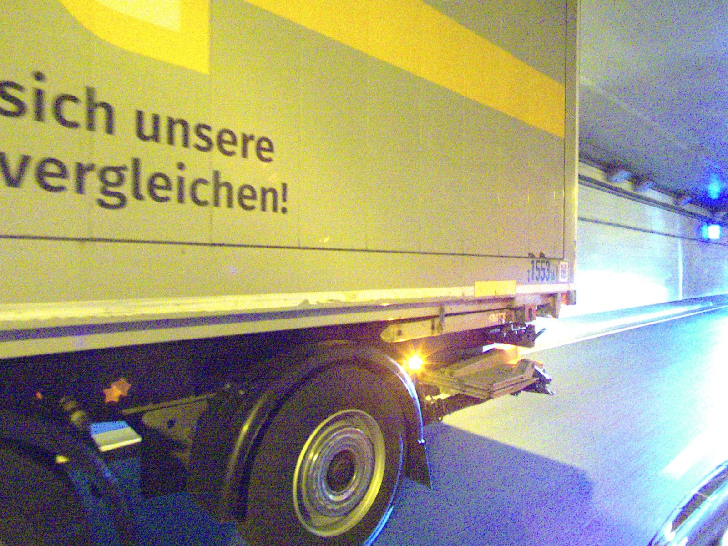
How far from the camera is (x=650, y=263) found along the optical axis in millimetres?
17366

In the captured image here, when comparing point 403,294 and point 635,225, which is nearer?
point 403,294

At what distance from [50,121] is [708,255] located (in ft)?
91.6

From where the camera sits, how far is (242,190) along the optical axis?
66.8 inches

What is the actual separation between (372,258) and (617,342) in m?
8.92

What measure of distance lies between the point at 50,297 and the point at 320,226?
3.28 feet

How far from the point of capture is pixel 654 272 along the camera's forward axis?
57.7 ft

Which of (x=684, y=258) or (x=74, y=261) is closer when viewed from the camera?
(x=74, y=261)

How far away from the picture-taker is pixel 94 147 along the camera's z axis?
146 cm

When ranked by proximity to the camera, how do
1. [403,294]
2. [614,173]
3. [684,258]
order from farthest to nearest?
[684,258] > [614,173] > [403,294]

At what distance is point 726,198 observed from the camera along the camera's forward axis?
21443 mm

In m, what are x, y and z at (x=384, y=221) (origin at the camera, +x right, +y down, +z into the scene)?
(0.10, -0.25, 2.33)

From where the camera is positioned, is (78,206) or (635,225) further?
(635,225)

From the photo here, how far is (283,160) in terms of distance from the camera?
5.90 feet

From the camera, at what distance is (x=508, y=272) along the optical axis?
3161 mm

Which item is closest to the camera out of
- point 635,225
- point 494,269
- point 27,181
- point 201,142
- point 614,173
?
point 27,181

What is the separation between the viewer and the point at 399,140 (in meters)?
2.37

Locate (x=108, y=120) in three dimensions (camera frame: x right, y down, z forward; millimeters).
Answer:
(-815, -467, 1397)

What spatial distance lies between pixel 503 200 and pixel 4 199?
107 inches

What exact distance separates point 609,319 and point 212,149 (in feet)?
41.5

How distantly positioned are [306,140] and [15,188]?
3.27 ft

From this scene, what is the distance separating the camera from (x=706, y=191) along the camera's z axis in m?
19.6

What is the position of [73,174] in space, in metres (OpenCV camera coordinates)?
(-0.93, -0.30, 1.40)
